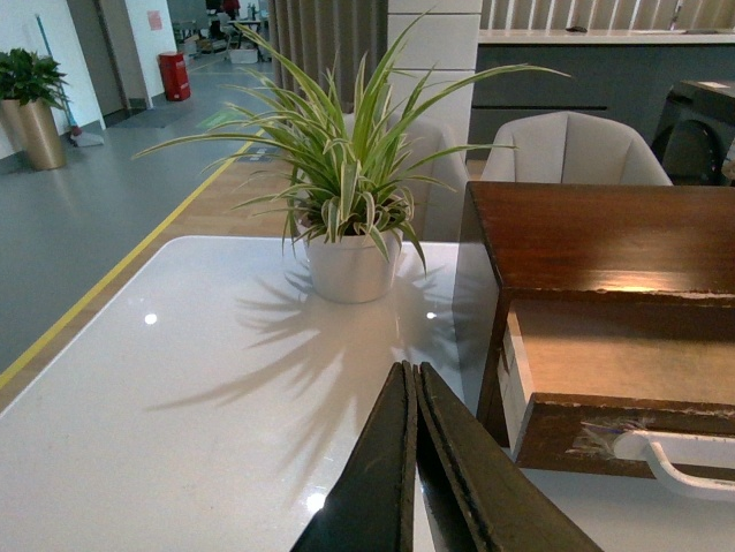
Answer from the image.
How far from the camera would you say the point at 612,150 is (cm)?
112.9 cm from the camera.

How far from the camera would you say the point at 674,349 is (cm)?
42.9 cm from the camera.

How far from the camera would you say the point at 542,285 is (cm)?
38.7 cm from the camera.

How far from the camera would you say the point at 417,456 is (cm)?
8.9 cm from the camera.

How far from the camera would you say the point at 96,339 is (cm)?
66.6 cm from the camera.

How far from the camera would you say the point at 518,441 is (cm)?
33.7 cm from the camera.

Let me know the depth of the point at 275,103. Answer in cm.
Estimated at 66.6 cm.

